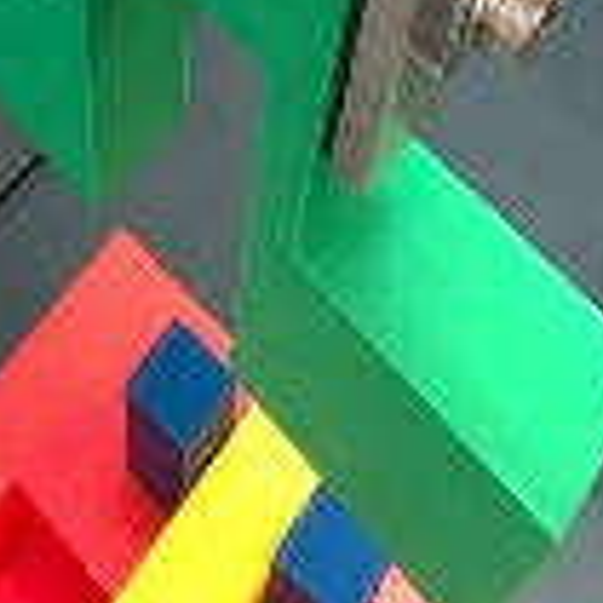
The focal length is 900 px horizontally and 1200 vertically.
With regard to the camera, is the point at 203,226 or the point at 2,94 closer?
the point at 2,94

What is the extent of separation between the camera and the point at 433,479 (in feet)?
0.531

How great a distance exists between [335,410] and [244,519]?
0.177 meters

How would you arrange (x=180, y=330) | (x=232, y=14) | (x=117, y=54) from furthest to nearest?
(x=180, y=330) → (x=117, y=54) → (x=232, y=14)

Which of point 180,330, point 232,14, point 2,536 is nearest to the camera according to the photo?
point 232,14

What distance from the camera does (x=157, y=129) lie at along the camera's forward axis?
0.212 m

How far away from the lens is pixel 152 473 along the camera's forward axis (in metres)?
0.357

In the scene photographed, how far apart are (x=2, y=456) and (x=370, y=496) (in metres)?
0.232

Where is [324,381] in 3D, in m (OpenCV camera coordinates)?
(0.004, 0.011, 0.172)

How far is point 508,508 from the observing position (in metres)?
0.150

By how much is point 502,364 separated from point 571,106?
1.415 feet

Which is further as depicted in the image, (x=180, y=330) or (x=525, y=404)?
(x=180, y=330)

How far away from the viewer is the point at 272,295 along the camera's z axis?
16.9 centimetres

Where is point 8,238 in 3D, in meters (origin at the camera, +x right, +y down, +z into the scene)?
(-0.158, -0.025, 0.472)

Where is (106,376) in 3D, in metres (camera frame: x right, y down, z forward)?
(-0.085, 0.024, 0.388)

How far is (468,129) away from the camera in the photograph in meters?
0.541

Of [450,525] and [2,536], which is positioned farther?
[2,536]

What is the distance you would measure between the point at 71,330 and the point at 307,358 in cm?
24.5

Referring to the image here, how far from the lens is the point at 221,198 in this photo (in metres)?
0.500

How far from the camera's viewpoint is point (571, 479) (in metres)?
0.150

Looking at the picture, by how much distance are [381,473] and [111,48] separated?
82mm

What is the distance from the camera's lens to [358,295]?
15.7 cm

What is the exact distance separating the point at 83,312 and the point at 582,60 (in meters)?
0.341
